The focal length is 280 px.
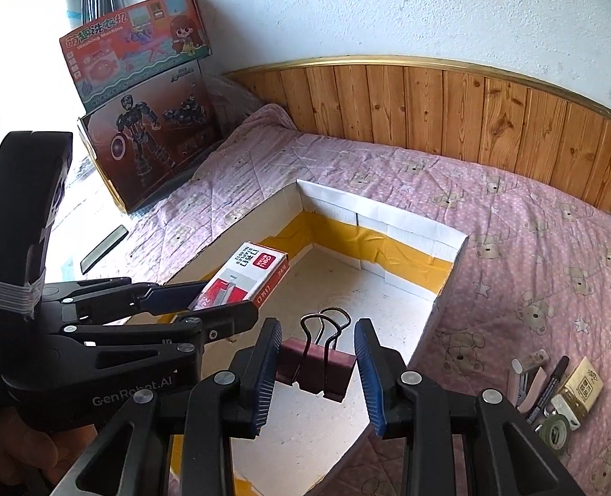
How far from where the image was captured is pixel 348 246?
0.36m

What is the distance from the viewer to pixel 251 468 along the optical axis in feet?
0.70

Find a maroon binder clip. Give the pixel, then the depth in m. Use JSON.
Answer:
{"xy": [317, 365], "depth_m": 0.109}

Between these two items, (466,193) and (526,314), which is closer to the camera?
(526,314)

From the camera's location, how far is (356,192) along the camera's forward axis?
0.52 metres

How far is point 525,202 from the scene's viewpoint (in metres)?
0.40

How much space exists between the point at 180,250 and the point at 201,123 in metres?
0.56

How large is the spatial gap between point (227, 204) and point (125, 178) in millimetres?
374

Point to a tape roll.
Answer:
(554,430)

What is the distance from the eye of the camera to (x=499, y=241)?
356 mm

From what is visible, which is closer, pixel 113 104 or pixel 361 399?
pixel 361 399

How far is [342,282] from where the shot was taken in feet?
1.21

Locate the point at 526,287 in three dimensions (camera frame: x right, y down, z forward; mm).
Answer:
(306, 53, 289)

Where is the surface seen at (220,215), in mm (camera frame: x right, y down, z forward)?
(-178, -69, 554)

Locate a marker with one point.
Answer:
[550,385]

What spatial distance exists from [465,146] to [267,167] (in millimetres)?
480

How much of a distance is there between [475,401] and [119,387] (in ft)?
0.38

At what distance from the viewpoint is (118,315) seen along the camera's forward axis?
0.461ft

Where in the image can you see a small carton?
[583,388]

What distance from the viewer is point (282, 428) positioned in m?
0.24

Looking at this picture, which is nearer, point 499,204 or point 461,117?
point 499,204
